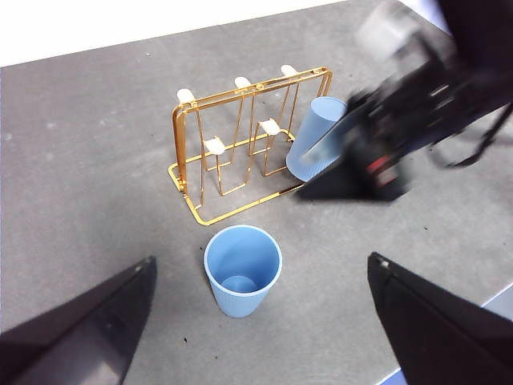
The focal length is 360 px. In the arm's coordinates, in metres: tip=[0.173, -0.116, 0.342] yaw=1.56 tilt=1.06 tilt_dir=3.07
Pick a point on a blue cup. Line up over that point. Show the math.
Blue cup: at (243, 256)
Spot straight below the gripper: below the image
Error right in the image ≈ 0.004 m
Error up in the image ≈ 0.159 m
Image right, in the arm's axes = (cos(yaw), sin(yaw)) = (cos(1.56), sin(1.56)) = (0.011, 1.000)
Image up, in the arm's axes = (-sin(yaw), cos(yaw)) = (-1.000, 0.011)
Move = error right × image right + error up × image up = 0.004 × (0.011, 1.000) + 0.159 × (-1.000, 0.011) = (-0.159, 0.006) m
New position = tip + move = (0.173, -0.116) + (-0.159, 0.006) = (0.014, -0.110) m
Length of the move = √((-0.159)² + 0.006²) = 0.159 m
Already lined up (within 0.02 m)? 0.159 ≥ 0.02, so no
